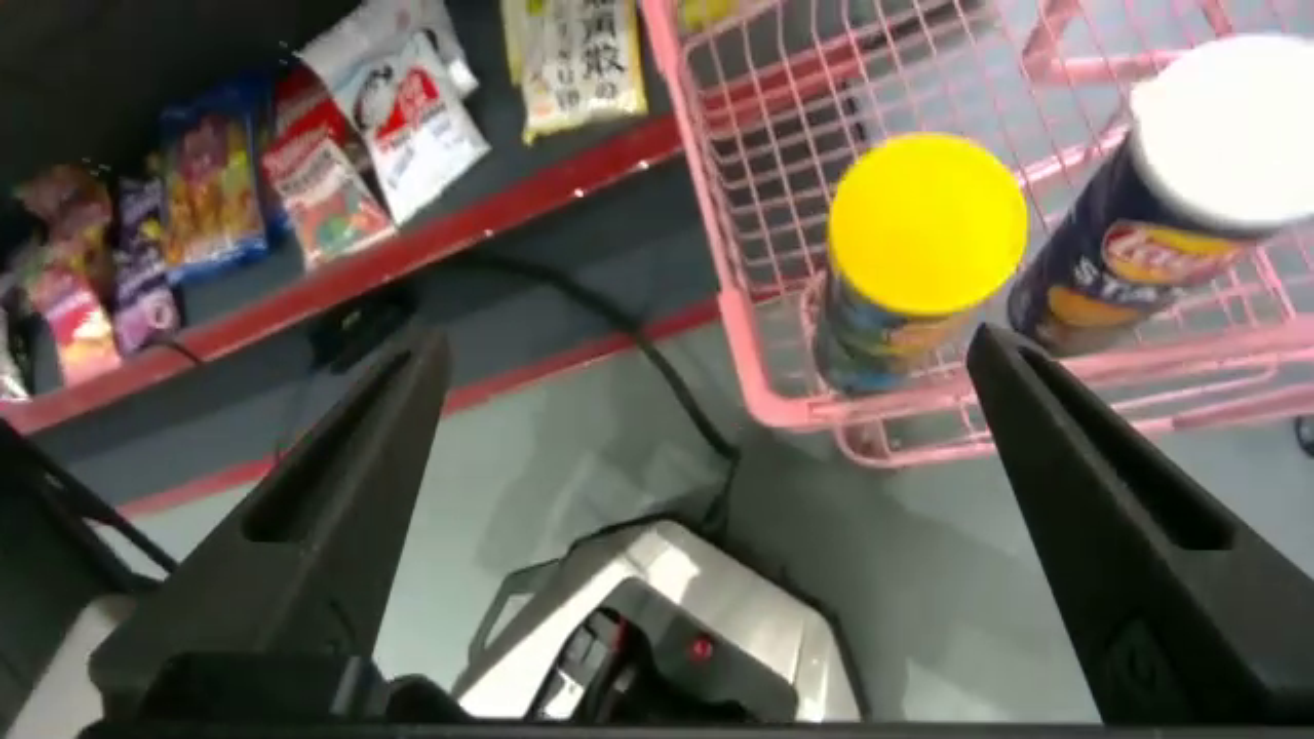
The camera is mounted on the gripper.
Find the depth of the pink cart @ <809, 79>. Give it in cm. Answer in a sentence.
From the lens, the pink cart @ <809, 79> is about 59.3 cm away.

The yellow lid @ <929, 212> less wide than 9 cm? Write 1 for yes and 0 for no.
1

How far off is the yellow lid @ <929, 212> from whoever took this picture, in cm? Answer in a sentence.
The estimated depth of the yellow lid @ <929, 212> from the camera is 24.5 cm.

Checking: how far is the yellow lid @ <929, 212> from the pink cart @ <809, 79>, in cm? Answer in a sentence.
The distance separating the yellow lid @ <929, 212> and the pink cart @ <809, 79> is roughly 40.6 cm.

